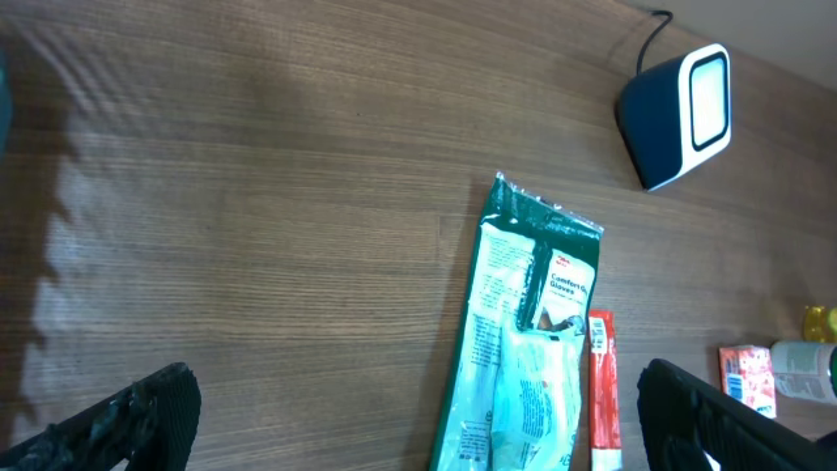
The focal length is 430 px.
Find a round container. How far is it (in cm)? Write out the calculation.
Location: (803, 360)
Edges: (804, 342), (804, 398)
Size in the image = 398 − 342 = 56 px
Physical size ≈ 6.3 cm
Depth = focal length × physical size ÷ size in the image = 430 × 6.3 ÷ 56 = 48.4 cm
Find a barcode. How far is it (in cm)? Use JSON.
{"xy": [597, 322], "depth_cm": 39.9}
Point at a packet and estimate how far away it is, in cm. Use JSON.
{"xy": [513, 398], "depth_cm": 31.6}
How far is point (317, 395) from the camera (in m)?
0.293
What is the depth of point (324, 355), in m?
0.299
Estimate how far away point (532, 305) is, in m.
0.360
